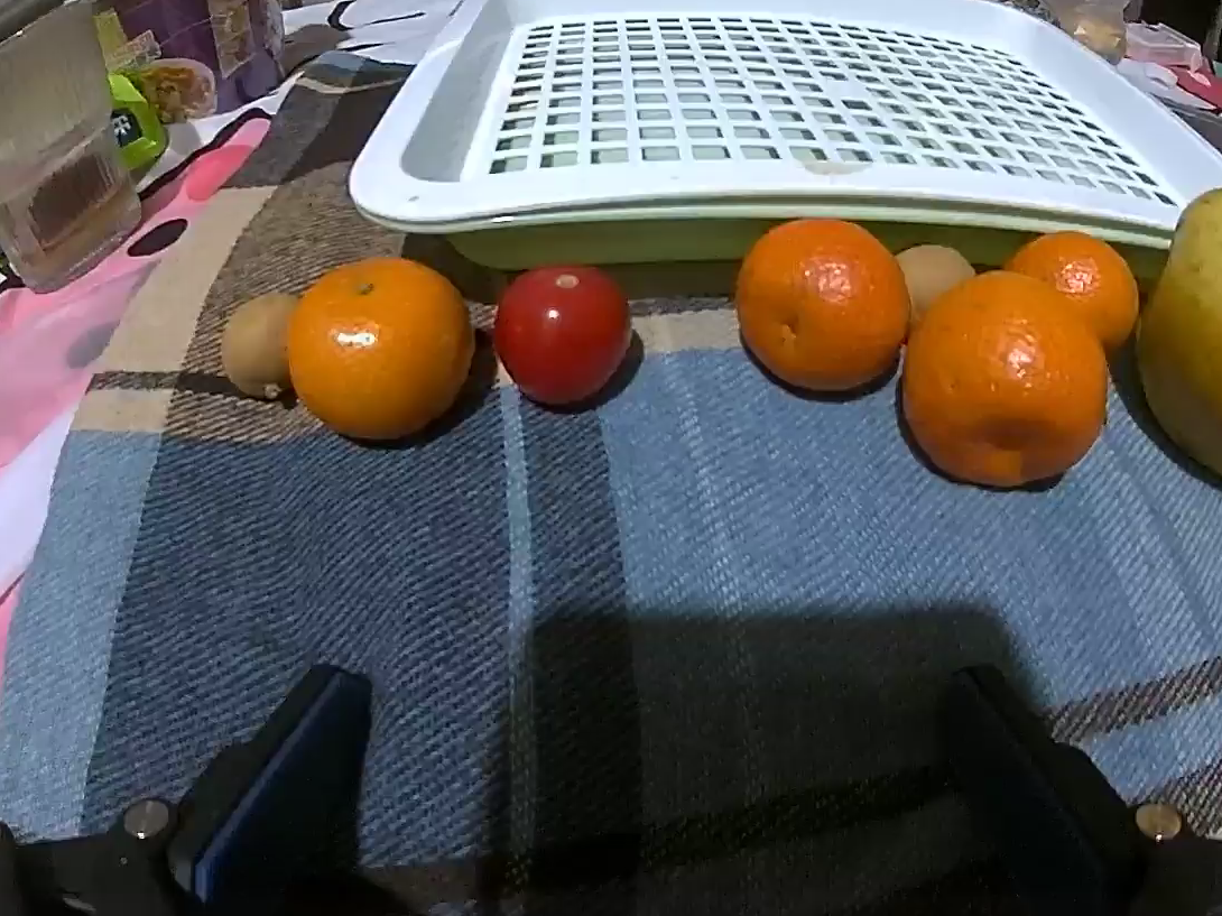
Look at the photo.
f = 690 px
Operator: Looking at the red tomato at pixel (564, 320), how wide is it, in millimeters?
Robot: That'd be about 28 mm.
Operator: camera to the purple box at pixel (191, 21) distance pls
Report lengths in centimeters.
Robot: It's about 23.3 cm away.
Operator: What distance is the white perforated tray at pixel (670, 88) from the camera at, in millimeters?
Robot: Maybe 232 mm.
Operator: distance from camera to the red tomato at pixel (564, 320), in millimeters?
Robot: 133 mm or so.
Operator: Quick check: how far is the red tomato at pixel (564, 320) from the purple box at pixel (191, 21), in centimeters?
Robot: Roughly 30.9 cm.
